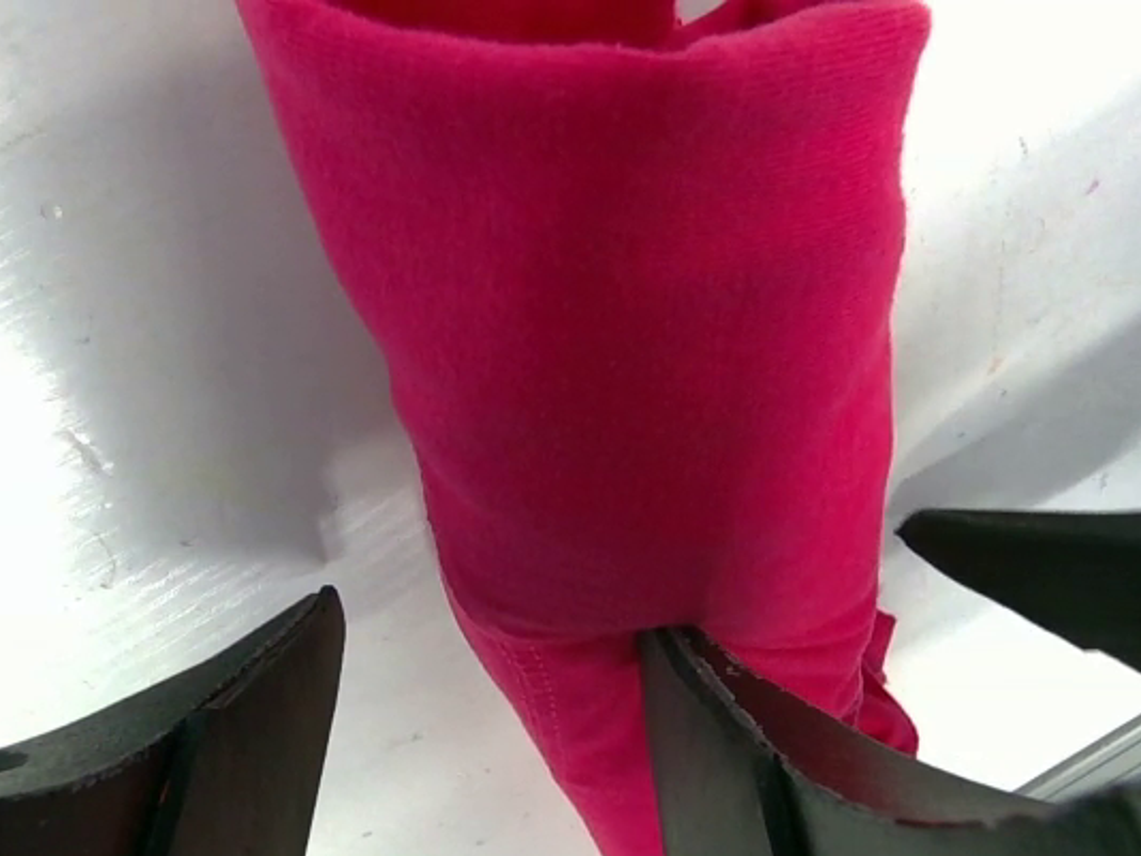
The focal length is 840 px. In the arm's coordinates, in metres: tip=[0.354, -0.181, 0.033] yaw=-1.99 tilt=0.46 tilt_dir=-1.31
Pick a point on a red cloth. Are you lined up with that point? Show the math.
Red cloth: pixel (614, 223)
Spot straight below the gripper: (489, 617)
Error right in the picture: about 0.013 m
Error up in the picture: about 0.071 m
Picture right, in the arm's axes = (cos(yaw), sin(yaw)) = (cos(-1.99), sin(-1.99)) = (-0.407, -0.913)
Picture up, in the arm's axes = (-sin(yaw), cos(yaw)) = (0.913, -0.407)
Move = error right * picture right + error up * picture up = 0.013 * (-0.407, -0.913) + 0.071 * (0.913, -0.407) = (0.060, -0.041) m
Target = tip + move = (0.354, -0.181) + (0.060, -0.041) = (0.414, -0.222) m
Distance to move = sqrt(0.060^2 + (-0.041)^2) = 0.073 m
Lined up (within 0.02 m)? 0.073 >= 0.02, so no
